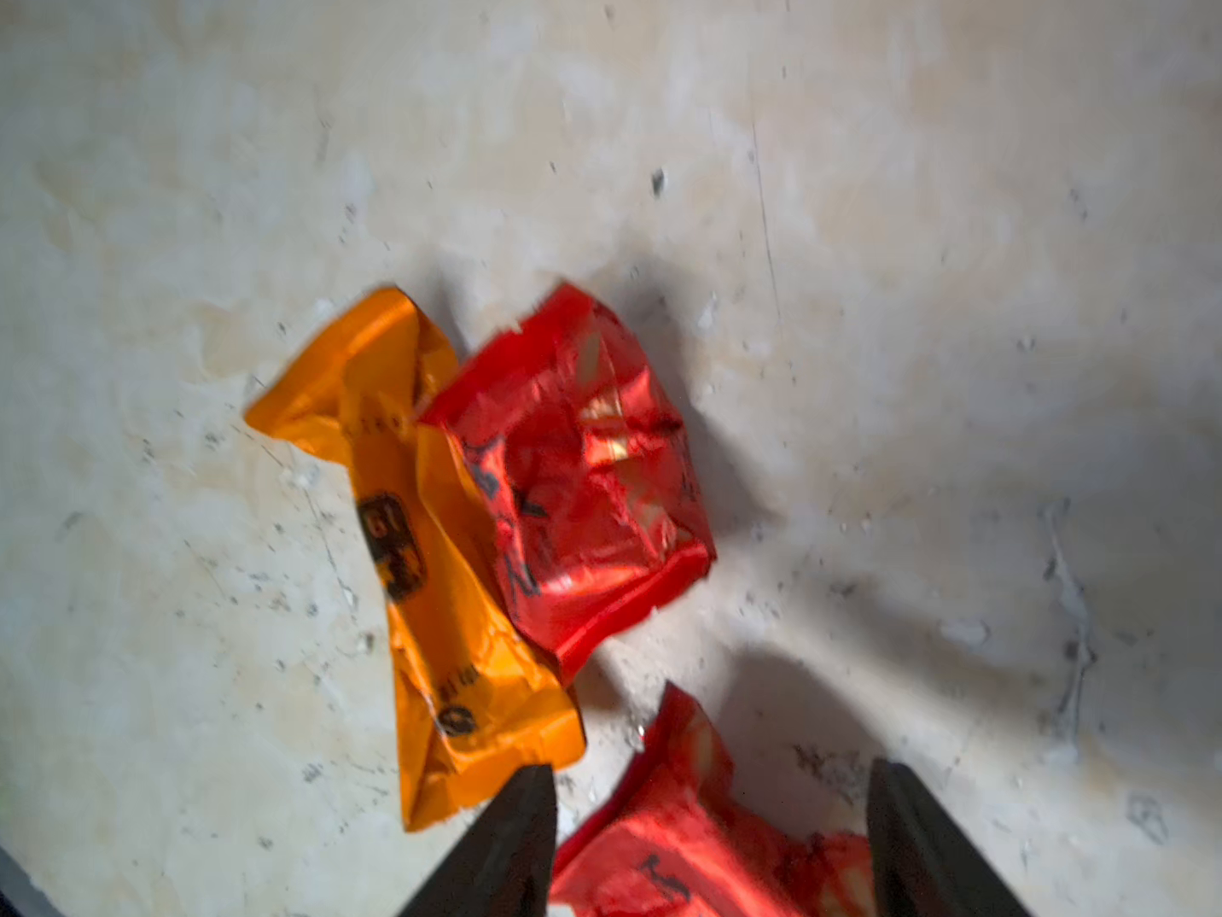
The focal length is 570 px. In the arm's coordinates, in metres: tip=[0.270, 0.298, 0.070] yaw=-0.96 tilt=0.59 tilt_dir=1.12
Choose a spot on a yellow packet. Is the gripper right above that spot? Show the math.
Yellow packet: pixel (489, 719)
Where the gripper would land: (759, 686)
Gap right in the picture ≈ -0.066 m
Gap up in the picture ≈ -0.007 m
Picture right, in the arm's axes = (cos(yaw), sin(yaw)) = (cos(-0.96), sin(-0.96)) = (0.574, -0.819)
Picture up, in the arm's axes = (-sin(yaw), cos(yaw)) = (0.819, 0.574)
Move = gap right × picture right + gap up × picture up = -0.066 × (0.574, -0.819) + (-0.007) × (0.819, 0.574) = (-0.044, 0.050) m
Goal = tip + move = (0.270, 0.298) + (-0.044, 0.050) = (0.226, 0.348) m
Length of the move = √((-0.044)² + 0.050²) = 0.067 m
Lined up (within 0.02 m)? 0.067 ≥ 0.02, so no
